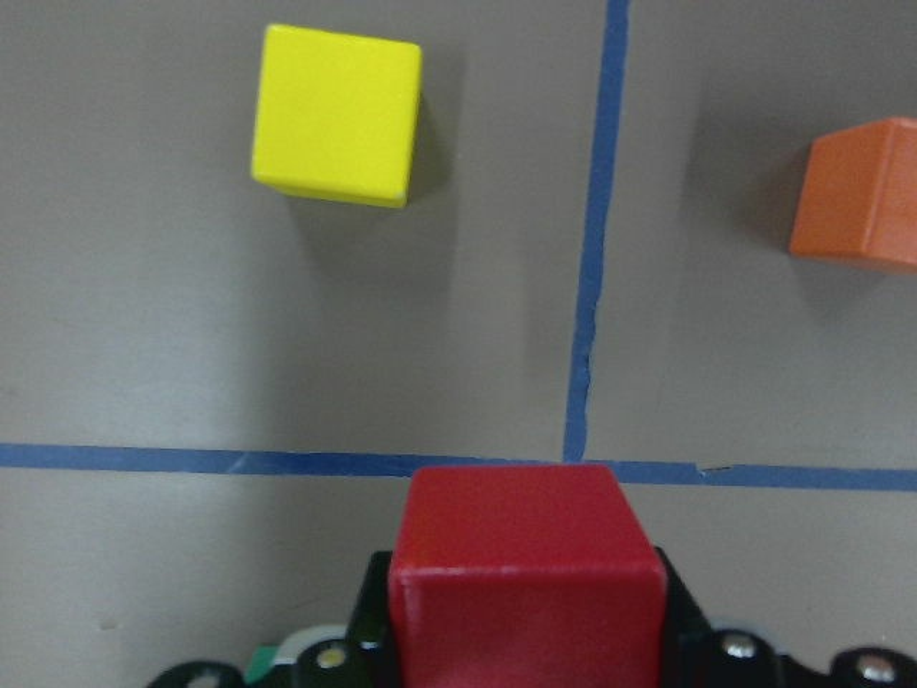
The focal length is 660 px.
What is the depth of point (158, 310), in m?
0.262
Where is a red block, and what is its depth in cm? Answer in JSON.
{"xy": [526, 576], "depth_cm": 12.2}
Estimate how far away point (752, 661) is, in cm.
10.6
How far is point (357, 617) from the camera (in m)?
0.125
